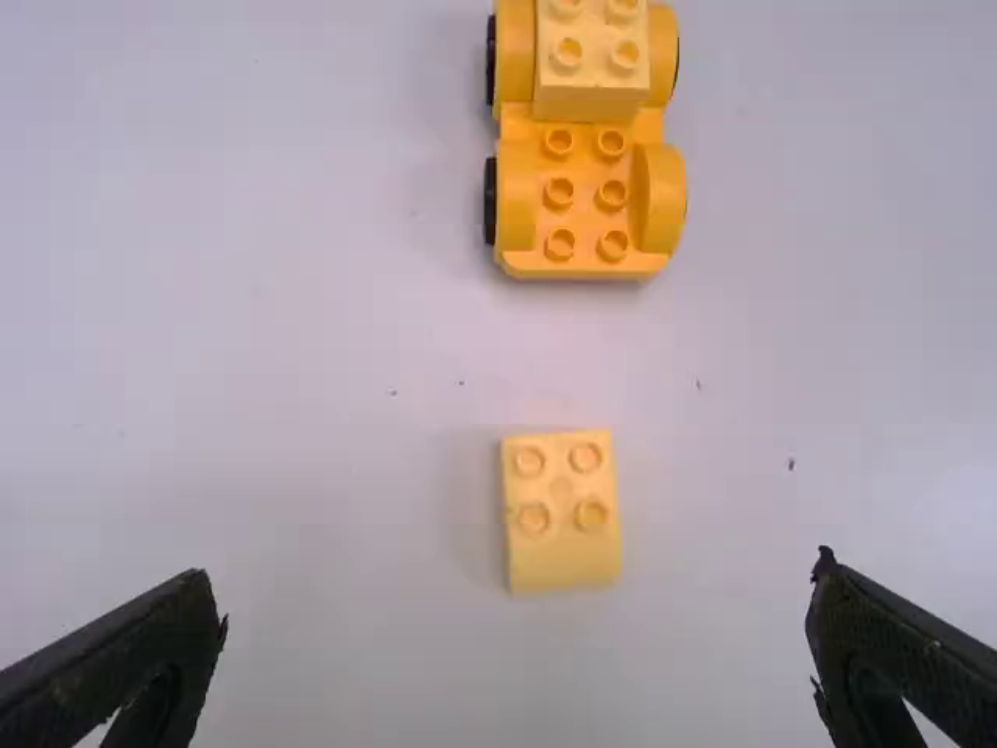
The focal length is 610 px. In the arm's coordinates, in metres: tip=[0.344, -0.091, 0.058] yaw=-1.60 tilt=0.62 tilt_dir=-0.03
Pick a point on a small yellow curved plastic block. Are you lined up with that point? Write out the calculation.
Small yellow curved plastic block: at (561, 508)
Spot straight below the gripper: (513, 547)
Error right in the image ≈ 0.014 m
Error up in the image ≈ 0.010 m
Image right, in the arm's axes = (cos(yaw), sin(yaw)) = (cos(-1.60), sin(-1.60)) = (-0.029, -1.000)
Image up, in the arm's axes = (-sin(yaw), cos(yaw)) = (1.000, -0.029)
Move = error right × image right + error up × image up = 0.014 × (-0.029, -1.000) + 0.010 × (1.000, -0.029) = (0.010, -0.014) m
Target = tip + move = (0.344, -0.091) + (0.010, -0.014) = (0.354, -0.105) m
Distance to move = √(0.010² + (-0.014)²) = 0.017 m
Lined up (within 0.02 m)? 0.017 < 0.02, so yes
